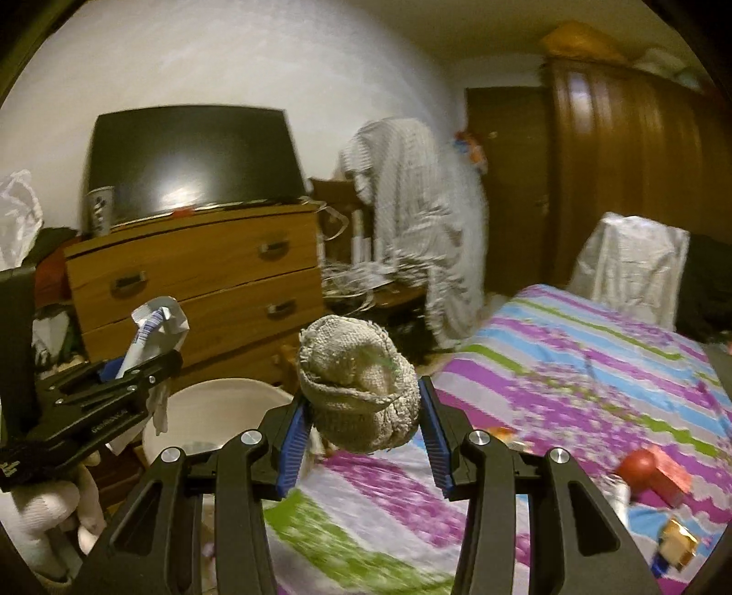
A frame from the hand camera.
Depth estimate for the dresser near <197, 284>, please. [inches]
25.5in
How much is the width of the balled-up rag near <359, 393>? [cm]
4.5cm
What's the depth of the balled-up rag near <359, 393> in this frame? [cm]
9.8cm
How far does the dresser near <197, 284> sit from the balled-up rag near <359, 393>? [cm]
71.3cm
